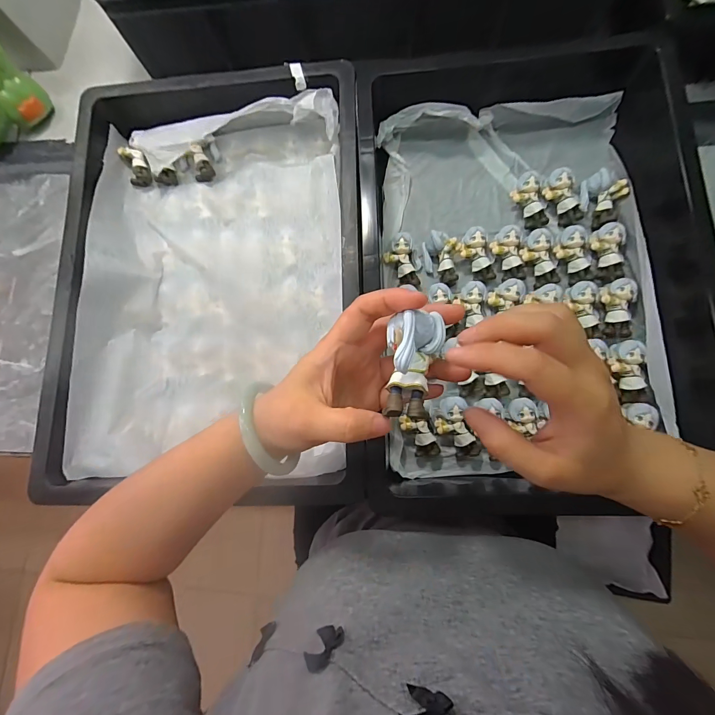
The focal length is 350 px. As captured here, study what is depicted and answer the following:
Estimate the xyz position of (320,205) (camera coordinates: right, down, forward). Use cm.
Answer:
(-4.3, -17.4, 39.9)

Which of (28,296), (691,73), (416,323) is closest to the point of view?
(416,323)

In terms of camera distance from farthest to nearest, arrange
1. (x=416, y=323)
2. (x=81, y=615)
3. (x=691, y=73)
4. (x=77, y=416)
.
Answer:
(x=691, y=73) > (x=77, y=416) > (x=81, y=615) > (x=416, y=323)

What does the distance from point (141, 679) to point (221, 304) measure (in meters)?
0.318

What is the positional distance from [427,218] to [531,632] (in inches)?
15.50

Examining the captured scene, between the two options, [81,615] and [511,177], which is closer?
[81,615]

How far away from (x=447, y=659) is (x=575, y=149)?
0.509 meters

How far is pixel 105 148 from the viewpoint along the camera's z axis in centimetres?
40.2

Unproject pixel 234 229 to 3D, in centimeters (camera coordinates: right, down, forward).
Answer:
(-14.6, -15.1, 41.3)

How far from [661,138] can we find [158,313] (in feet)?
1.807

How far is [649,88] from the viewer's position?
345mm

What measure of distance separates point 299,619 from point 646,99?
550 mm

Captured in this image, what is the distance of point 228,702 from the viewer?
193 millimetres

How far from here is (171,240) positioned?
0.412 m

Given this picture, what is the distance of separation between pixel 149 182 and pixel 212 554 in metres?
0.574

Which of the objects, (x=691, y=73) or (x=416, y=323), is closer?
(x=416, y=323)

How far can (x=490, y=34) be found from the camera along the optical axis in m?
0.415

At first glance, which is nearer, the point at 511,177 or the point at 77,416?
the point at 77,416

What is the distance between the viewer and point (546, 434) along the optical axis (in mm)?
186

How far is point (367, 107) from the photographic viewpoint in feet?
1.160

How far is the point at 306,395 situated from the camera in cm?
19.8

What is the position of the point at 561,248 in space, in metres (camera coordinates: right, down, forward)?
(0.226, -0.121, 0.386)

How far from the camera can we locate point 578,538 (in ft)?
3.386
